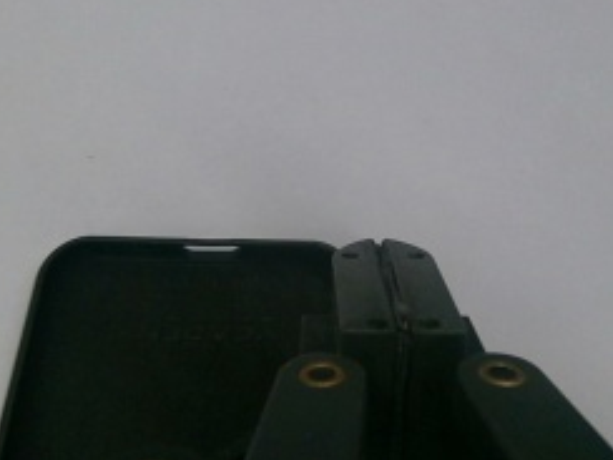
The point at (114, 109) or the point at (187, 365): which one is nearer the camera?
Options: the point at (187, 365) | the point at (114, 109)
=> the point at (187, 365)
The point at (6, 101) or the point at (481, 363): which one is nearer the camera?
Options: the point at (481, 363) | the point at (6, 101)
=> the point at (481, 363)
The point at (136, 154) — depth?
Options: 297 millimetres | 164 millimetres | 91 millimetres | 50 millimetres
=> 164 millimetres
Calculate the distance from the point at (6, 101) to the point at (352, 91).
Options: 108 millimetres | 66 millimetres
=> 108 millimetres
